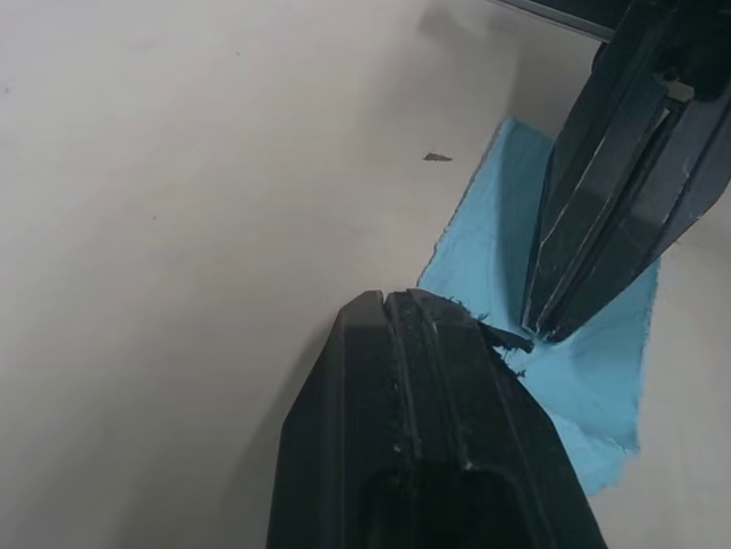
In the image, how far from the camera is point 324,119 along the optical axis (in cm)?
12.3

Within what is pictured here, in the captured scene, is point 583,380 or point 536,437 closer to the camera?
point 536,437

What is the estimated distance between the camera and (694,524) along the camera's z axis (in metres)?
0.09

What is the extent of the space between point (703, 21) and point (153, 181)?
0.362ft

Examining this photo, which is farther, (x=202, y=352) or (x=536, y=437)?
(x=202, y=352)

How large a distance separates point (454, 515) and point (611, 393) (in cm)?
5.9

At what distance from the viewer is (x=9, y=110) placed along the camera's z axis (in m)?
0.11

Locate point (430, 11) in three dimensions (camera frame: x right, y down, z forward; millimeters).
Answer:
(19, -78, 151)

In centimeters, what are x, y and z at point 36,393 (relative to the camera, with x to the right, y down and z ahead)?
(-5.5, 2.0, 8.6)

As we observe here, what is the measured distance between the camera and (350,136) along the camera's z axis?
122 millimetres

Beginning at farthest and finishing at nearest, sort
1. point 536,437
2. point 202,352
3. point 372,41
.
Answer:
point 372,41 → point 202,352 → point 536,437

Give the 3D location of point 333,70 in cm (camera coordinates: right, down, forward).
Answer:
(-0.8, -5.2, 13.2)

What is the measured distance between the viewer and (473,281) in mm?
108

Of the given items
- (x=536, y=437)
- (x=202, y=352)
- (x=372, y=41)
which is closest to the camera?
(x=536, y=437)

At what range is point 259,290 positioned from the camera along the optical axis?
0.331 ft

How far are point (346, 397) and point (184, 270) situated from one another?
5.2cm

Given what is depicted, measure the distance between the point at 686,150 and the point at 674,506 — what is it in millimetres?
63

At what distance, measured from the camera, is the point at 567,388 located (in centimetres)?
9.8

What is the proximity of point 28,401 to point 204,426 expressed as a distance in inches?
1.16

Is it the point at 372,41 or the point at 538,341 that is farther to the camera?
the point at 372,41

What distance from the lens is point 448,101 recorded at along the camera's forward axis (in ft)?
0.44

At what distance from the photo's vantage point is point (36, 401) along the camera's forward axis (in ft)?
0.28
